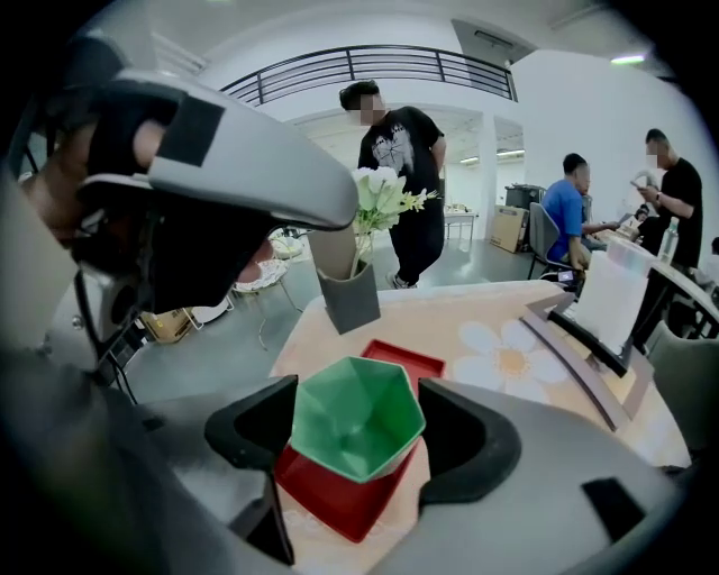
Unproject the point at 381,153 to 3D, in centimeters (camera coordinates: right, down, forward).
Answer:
(12.4, -80.6, 81.5)

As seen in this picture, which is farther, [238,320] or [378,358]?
[238,320]

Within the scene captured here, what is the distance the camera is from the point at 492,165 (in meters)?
1.98

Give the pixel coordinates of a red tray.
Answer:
(338,495)

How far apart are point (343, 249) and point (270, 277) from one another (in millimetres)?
961

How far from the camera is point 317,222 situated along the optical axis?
0.06 m

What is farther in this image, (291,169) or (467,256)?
(467,256)

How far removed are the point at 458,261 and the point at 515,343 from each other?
2178 mm

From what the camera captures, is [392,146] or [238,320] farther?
[238,320]

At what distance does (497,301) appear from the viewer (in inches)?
10.92

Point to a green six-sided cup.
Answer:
(357,417)

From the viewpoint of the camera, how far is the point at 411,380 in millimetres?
184

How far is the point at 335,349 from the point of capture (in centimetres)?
24.6

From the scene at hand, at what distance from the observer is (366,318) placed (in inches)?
11.10

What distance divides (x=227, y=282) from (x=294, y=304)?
5.586ft

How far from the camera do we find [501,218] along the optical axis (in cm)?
206.2

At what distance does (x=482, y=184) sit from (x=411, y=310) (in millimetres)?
3386

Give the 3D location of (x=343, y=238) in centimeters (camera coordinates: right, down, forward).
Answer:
(-2.8, -8.9, 27.2)

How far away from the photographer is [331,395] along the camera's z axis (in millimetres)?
115
